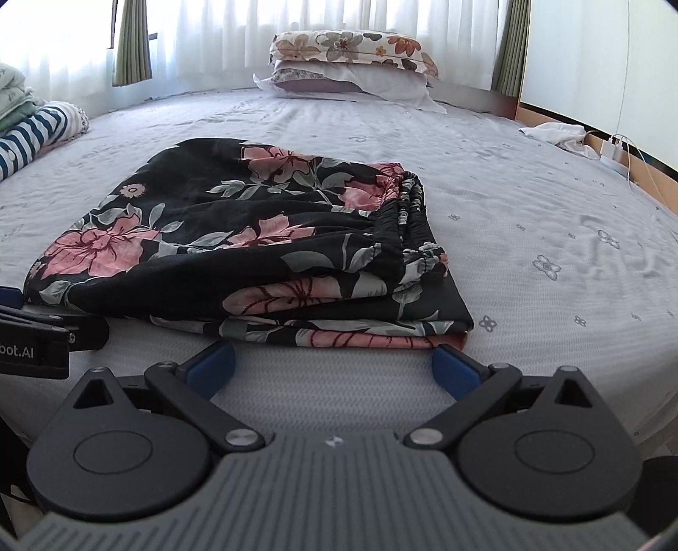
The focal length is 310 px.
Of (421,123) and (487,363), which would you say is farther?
(421,123)

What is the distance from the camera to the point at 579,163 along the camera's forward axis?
701mm

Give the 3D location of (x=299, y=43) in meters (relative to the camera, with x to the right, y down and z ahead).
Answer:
(-0.145, -0.916, 1.039)

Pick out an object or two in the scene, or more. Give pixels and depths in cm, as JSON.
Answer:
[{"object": "white cloth", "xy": [555, 133], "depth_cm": 90.5}, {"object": "pants", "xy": [254, 254], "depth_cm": 14.5}]

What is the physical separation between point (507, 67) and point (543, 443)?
204.0 centimetres

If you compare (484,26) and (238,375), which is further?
(484,26)

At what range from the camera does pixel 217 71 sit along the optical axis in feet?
4.735

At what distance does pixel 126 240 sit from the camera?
0.672 ft

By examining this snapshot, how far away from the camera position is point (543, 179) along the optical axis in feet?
1.605

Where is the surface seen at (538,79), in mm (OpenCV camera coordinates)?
(1048, -982, 1164)

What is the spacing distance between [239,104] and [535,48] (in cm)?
152.5

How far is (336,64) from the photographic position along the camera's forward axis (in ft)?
3.575

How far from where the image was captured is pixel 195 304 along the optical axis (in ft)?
0.484

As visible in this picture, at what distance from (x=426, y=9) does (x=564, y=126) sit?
101.4 cm

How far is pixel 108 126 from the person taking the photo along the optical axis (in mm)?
796

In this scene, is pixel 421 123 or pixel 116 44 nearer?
pixel 421 123

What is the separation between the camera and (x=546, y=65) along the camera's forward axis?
1.066 meters

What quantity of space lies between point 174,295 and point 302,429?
0.089m
